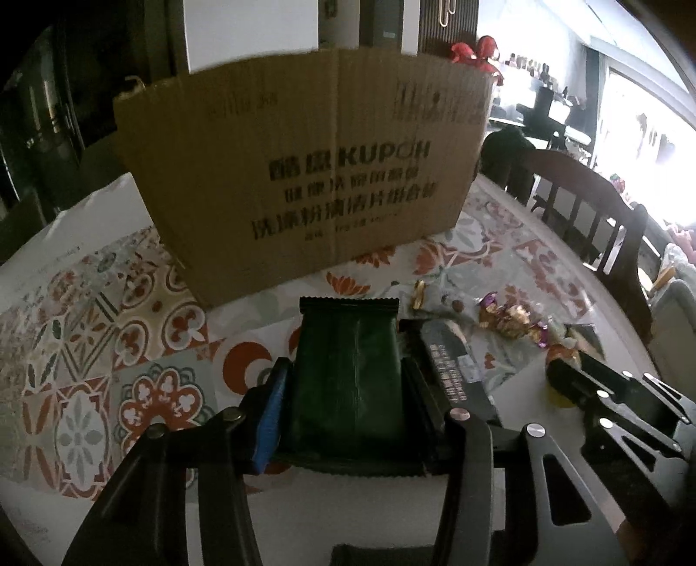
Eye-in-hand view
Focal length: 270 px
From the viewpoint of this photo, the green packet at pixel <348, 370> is 104mm away.
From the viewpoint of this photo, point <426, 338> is 148mm away.
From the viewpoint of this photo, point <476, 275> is 201mm away.
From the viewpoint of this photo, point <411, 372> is 104mm away.
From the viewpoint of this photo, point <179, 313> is 175mm away.
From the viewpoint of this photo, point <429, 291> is 179mm away.
